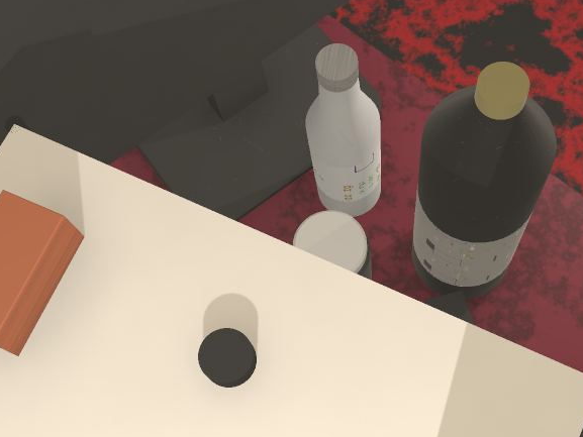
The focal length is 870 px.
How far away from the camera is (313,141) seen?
2.293ft

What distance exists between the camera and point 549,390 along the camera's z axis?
44.6 centimetres

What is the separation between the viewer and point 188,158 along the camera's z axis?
850 millimetres

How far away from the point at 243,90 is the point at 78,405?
1.426 feet

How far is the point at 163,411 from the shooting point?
0.462m

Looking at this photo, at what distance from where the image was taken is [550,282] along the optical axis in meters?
0.782

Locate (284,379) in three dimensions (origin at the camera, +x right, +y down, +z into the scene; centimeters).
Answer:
(-0.4, 8.6, 46.2)

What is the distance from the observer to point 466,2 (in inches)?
67.59

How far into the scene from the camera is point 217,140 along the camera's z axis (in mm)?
854

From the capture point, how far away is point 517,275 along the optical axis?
78.7 centimetres

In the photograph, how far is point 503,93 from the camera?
1.667 ft

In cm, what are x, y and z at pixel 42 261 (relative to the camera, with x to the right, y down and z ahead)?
(-13.3, 2.3, 46.7)

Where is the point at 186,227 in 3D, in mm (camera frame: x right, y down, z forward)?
(-60, 5, 498)
